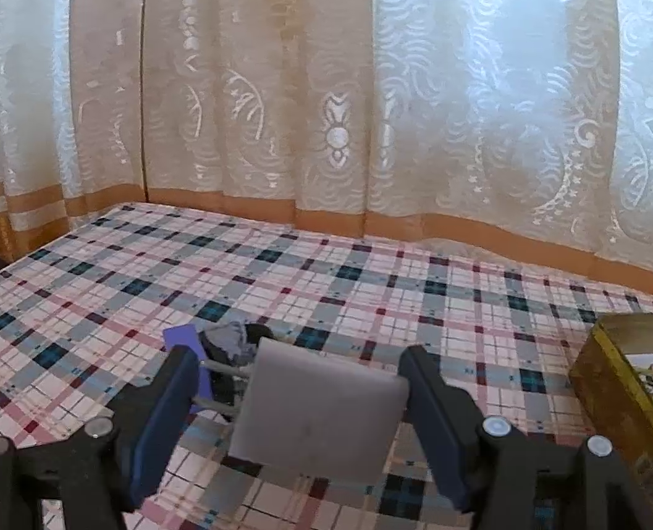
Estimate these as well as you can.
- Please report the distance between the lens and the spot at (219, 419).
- I'd estimate 0.199 meters.
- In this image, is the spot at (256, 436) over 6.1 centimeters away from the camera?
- Yes.
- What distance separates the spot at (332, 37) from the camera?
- Its depth is about 0.329 meters.
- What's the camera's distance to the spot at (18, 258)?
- Around 0.535 meters.
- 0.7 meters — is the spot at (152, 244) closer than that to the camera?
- Yes.
